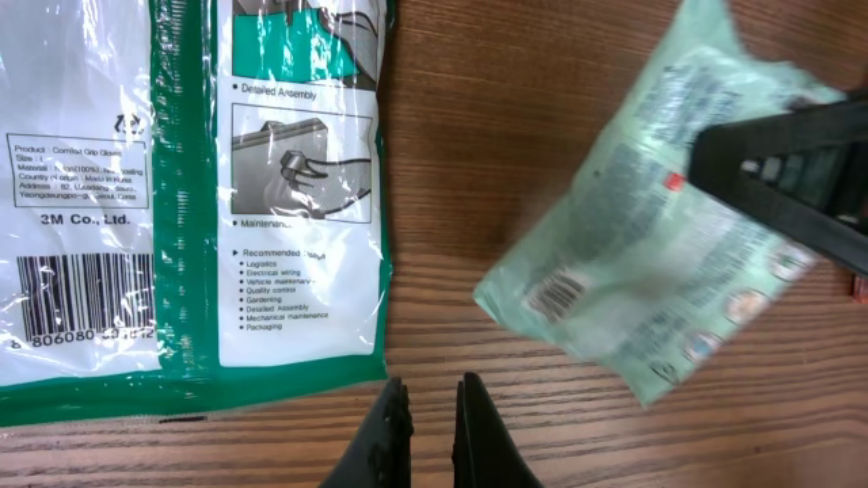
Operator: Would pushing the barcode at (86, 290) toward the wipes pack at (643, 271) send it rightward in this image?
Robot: yes
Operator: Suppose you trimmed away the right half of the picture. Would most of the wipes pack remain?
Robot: no
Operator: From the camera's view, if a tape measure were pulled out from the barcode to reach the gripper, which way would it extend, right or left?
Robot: right
